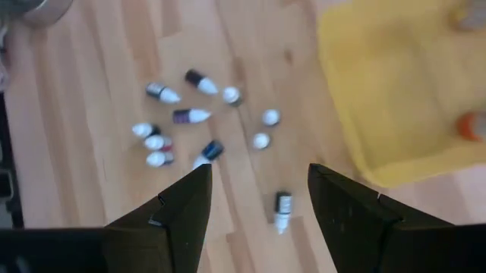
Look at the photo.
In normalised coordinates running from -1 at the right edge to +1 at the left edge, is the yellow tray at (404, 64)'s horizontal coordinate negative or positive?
Negative

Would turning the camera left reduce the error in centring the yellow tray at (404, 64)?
No

